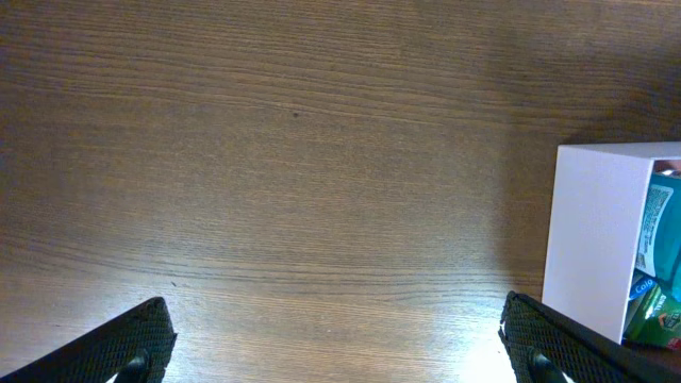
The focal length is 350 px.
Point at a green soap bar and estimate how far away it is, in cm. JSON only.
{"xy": [653, 329], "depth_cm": 30.0}
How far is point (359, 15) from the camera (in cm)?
27.8
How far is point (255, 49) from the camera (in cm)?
28.5
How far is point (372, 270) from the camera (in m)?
0.324
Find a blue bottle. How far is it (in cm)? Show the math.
Location: (658, 259)
Edges: (658, 175), (658, 283)
Apparent size = 283 − 175 = 108 px
True size ≈ 6.9 cm
Depth = focal length × true size ÷ apparent size = 350 × 6.9 ÷ 108 = 22.4 cm
